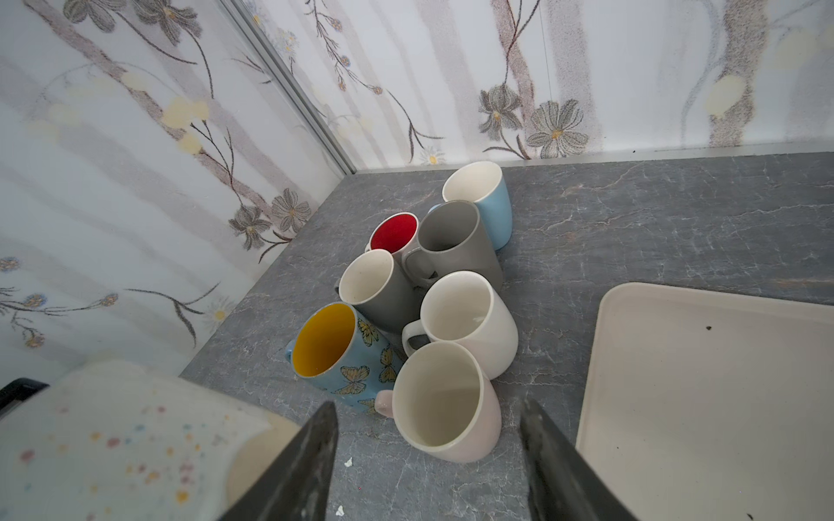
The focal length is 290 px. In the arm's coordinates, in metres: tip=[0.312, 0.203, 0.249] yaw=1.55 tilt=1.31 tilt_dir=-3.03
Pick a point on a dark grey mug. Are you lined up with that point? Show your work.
Dark grey mug: at (473, 255)
Going straight down, the gripper lands at: (550, 518)
Offset right in the image ≈ -0.005 m
Offset up in the image ≈ 0.204 m
Image right, in the arm's axes = (cos(yaw), sin(yaw)) = (cos(1.55), sin(1.55)) = (0.021, 1.000)
Image up, in the arm's axes = (-sin(yaw), cos(yaw)) = (-1.000, 0.021)
Move = offset right × image right + offset up × image up = -0.005 × (0.021, 1.000) + 0.204 × (-1.000, 0.021) = (-0.204, -0.001) m
Goal = tip + move = (0.312, 0.203) + (-0.204, -0.001) = (0.108, 0.202) m
Length of the move = √((-0.204)² + (-0.001)²) = 0.204 m
Lined up (within 0.02 m)? 0.204 ≥ 0.02, so no
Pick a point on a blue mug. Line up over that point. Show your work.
Blue mug: at (476, 183)
Going straight down, the gripper lands at: (550, 518)
Offset right in the image ≈ 0.015 m, ignoring height (the point only appears left of the landing spot because of the viewpoint)
Offset up in the image ≈ 0.331 m
Image right, in the arm's axes = (cos(yaw), sin(yaw)) = (cos(1.55), sin(1.55)) = (0.021, 1.000)
Image up, in the arm's axes = (-sin(yaw), cos(yaw)) = (-1.000, 0.021)
Move = offset right × image right + offset up × image up = 0.015 × (0.021, 1.000) + 0.331 × (-1.000, 0.021) = (-0.331, 0.022) m
Goal = tip + move = (0.312, 0.203) + (-0.331, 0.022) = (-0.019, 0.225) m
Length of the move = √((-0.331)² + 0.022²) = 0.332 m
Lined up before moving (within 0.02 m)? 0.332 ≥ 0.02, so no
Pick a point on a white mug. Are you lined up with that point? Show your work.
White mug: at (464, 313)
Going straight down, the gripper lands at: (550, 518)
Offset right in the image ≈ -0.038 m
Offset up in the image ≈ 0.170 m
Image right, in the arm's axes = (cos(yaw), sin(yaw)) = (cos(1.55), sin(1.55)) = (0.021, 1.000)
Image up, in the arm's axes = (-sin(yaw), cos(yaw)) = (-1.000, 0.021)
Move = offset right × image right + offset up × image up = -0.038 × (0.021, 1.000) + 0.170 × (-1.000, 0.021) = (-0.171, -0.034) m
Goal = tip + move = (0.312, 0.203) + (-0.171, -0.034) = (0.141, 0.169) m
Length of the move = √((-0.171)² + (-0.034)²) = 0.174 m
Lined up (within 0.02 m)? 0.174 ≥ 0.02, so no
